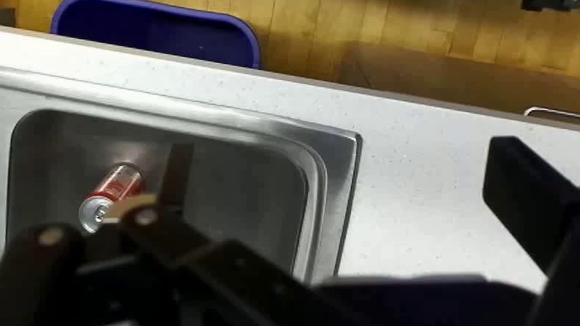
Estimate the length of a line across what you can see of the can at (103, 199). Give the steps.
Real size ≈ 10.5 cm
Opposite edges: (79, 220), (138, 170)
Size in the image = √((138 - 79)² + (220 - 170)²) = 77 px
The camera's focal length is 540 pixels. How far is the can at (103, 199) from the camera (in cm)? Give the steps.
Depth = focal length · real size / size in the image = 540 · 10.5 / 77 = 73.6 cm
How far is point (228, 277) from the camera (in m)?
0.090
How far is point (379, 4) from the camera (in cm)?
143.4
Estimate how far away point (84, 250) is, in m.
0.112
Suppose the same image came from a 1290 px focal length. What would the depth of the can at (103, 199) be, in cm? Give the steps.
Depth = focal length · real size / size in the image = 1290 · 10.5 / 77 = 175.9 cm
